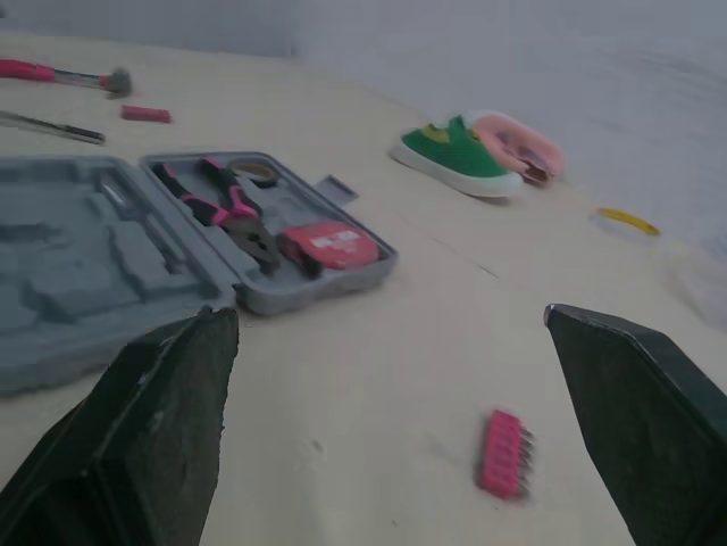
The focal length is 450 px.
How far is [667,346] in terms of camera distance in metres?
0.069

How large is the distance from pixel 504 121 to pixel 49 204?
1.849 ft

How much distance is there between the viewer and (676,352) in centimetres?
6.8

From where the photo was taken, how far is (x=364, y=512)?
17.8cm

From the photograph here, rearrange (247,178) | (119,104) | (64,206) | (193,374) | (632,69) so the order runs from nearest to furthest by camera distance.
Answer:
(193,374)
(64,206)
(247,178)
(119,104)
(632,69)

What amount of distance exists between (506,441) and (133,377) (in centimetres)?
19.2

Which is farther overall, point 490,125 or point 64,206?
point 490,125

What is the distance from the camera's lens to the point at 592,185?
0.659 metres

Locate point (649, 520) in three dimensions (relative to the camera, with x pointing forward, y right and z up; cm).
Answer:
(6.8, 4.3, -3.7)

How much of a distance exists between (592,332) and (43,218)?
29.4cm

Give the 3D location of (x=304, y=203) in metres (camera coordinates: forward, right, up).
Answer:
(0.372, -0.050, 0.059)

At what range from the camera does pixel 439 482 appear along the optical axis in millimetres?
197

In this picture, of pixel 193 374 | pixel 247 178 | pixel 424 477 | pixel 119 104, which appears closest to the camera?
pixel 193 374

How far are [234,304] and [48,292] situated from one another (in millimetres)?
86

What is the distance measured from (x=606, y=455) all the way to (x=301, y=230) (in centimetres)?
25.9

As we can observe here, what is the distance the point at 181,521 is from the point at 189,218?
0.256 metres

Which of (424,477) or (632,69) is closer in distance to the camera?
(424,477)

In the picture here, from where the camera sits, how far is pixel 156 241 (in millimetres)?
276

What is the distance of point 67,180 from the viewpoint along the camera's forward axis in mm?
311

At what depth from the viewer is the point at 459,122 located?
0.543 metres

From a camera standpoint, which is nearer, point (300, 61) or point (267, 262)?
point (267, 262)

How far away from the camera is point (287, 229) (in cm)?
32.4

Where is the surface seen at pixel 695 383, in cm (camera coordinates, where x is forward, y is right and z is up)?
(6.2, 4.6, -1.5)
